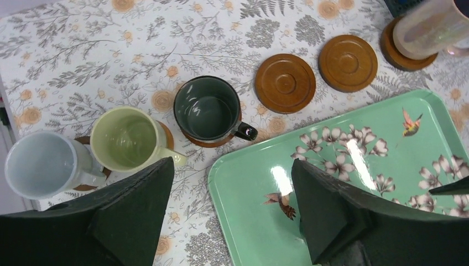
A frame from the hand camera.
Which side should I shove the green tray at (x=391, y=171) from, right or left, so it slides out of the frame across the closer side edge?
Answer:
left
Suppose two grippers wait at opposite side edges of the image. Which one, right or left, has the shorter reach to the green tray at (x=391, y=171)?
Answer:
right
